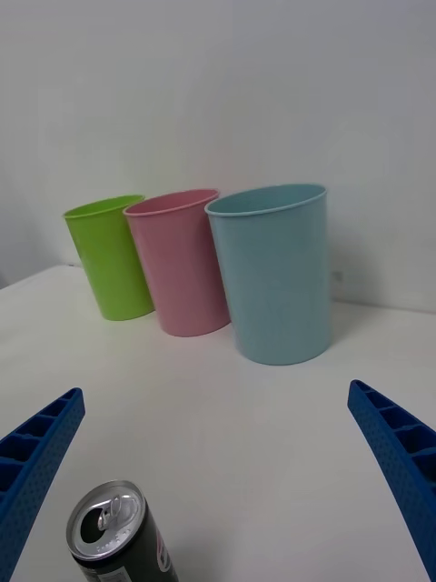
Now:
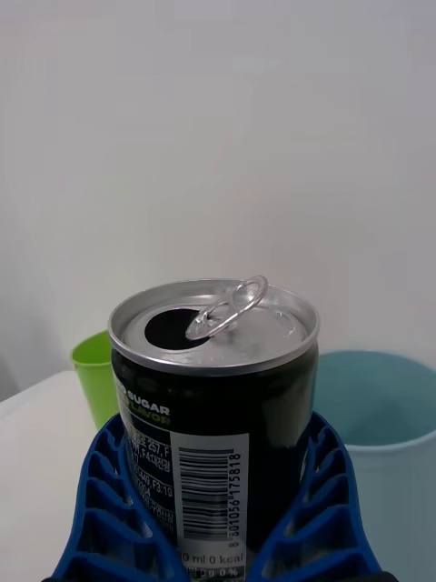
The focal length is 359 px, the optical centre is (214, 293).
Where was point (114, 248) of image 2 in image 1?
[96, 134]
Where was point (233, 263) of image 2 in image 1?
[194, 133]
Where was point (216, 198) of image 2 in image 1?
[178, 76]
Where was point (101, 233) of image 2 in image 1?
[83, 120]
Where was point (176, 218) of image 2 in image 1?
[147, 98]
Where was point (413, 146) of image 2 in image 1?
[321, 14]
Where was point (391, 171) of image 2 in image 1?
[307, 37]
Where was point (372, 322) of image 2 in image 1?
[296, 169]
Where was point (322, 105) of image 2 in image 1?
out of view
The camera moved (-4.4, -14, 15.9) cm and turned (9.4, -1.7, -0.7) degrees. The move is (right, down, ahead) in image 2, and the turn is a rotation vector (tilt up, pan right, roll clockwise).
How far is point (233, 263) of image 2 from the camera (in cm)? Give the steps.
Same point in image 1: (194, 133)
Lens distortion: small
Without the rotation = (194, 133) rotated by (-9.4, 1.7, 0.7) degrees = (207, 199)
Shift in y = 199 - 263 = -64 px
Pixels from centre = 199 - 293 = -94 px
Depth = (focal length · move down - pixels from centre · move ahead) / shift = (359 · (-14) - (-94) · 15.9) / (-64) = (-5026 - (-1494.6)) / (-64) = -3531.4 / (-64) = 55.2 cm
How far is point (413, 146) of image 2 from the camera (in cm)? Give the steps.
Same point in image 1: (321, 14)
Lens distortion: too large to triangulate
Depth by eye ≈ 36.7 cm
